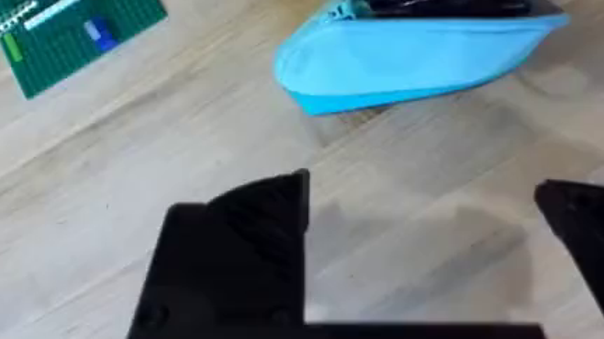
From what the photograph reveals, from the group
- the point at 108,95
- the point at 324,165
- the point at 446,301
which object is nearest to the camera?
the point at 446,301

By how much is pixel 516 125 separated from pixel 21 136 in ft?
1.517

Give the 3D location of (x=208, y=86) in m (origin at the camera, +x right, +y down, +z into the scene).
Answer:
(-0.089, -0.079, 0.483)

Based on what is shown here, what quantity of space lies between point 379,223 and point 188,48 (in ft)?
0.806

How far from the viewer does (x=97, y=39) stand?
48.8 centimetres

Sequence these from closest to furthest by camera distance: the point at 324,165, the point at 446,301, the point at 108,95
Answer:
the point at 446,301 → the point at 324,165 → the point at 108,95

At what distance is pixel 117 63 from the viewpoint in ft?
1.636

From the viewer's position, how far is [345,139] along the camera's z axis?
0.459 m

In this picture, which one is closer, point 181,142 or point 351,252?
point 351,252

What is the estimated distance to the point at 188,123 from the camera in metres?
0.479

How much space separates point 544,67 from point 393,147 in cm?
15.2

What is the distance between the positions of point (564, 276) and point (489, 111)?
0.149 m

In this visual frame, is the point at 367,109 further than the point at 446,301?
Yes

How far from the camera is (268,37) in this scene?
1.585 feet

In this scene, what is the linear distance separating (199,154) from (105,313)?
0.162m

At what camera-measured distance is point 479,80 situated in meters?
0.417

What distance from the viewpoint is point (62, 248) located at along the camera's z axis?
1.561 feet

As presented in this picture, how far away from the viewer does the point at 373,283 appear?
43.6 centimetres

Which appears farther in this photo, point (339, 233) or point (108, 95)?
point (108, 95)

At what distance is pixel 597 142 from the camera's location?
1.415ft

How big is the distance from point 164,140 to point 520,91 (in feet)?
1.070

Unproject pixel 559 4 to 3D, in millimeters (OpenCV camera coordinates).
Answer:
(233, -149, 453)

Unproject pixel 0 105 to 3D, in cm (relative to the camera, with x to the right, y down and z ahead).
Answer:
(-29.7, -6.3, 50.7)
